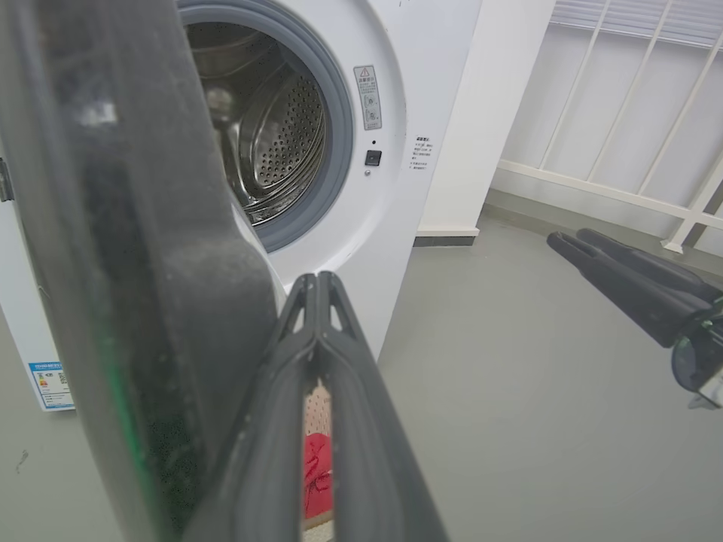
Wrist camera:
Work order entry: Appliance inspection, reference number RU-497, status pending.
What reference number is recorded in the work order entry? The recorded reference number is RU-497.
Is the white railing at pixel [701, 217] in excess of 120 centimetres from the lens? Yes.
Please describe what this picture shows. The picture shows a robotic gripper in front of an open white front-loading washing machine on a grey floor, with a second dark gripper at the right and a white railing behind it.
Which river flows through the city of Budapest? The Danube flows through Budapest.
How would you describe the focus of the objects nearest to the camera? The objects nearest to the camera appear somewhat blurred.
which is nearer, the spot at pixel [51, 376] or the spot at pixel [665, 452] The spot at pixel [51, 376].
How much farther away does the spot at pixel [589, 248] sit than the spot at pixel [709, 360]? 9.6 centimetres.
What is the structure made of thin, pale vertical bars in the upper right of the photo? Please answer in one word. Railing
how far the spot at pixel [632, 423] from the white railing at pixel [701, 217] 116.3 centimetres.
